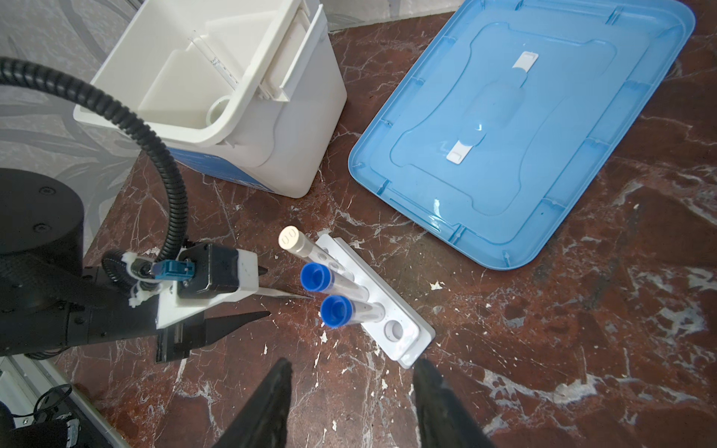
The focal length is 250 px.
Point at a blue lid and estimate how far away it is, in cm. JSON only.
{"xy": [494, 134], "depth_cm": 30.1}
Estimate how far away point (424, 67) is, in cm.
36.7
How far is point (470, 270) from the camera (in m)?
0.269
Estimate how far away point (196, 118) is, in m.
0.474
